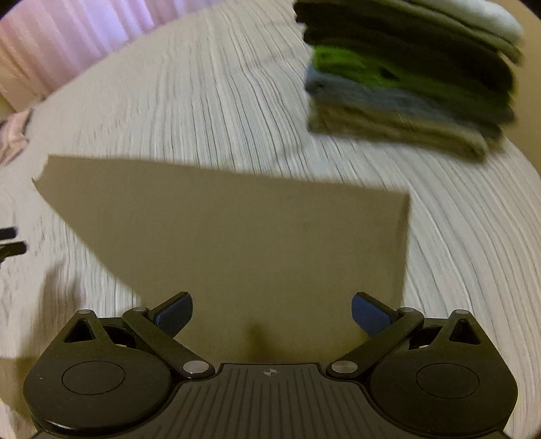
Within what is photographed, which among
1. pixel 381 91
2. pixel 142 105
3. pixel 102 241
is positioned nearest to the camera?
pixel 381 91

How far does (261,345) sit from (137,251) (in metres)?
0.19

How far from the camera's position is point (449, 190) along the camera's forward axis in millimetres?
237

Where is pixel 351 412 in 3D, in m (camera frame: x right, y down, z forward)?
(0.016, 0.037, 0.043)

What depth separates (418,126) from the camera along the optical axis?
240mm

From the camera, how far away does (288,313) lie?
0.23 metres

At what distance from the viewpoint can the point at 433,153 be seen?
0.850 feet

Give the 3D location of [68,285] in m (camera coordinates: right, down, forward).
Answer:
(-0.307, 0.073, 0.284)

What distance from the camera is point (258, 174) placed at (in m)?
0.30

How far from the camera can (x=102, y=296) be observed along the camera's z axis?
0.874 feet

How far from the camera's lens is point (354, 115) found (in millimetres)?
273

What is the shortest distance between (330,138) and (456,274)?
22.0cm

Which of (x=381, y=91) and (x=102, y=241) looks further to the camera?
(x=102, y=241)

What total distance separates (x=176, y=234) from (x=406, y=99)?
0.30 meters

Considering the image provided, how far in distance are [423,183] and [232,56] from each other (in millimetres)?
420

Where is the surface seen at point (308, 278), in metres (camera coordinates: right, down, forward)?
(0.033, 0.039, 0.236)

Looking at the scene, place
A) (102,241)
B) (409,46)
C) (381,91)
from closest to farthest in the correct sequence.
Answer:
(409,46), (381,91), (102,241)

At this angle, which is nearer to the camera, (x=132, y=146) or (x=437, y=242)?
(x=437, y=242)

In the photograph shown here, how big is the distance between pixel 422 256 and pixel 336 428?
225 millimetres

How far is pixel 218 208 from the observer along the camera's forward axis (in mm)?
286

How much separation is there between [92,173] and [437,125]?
1.731 feet

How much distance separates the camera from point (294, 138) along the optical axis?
0.31 meters

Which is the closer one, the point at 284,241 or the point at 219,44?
the point at 284,241
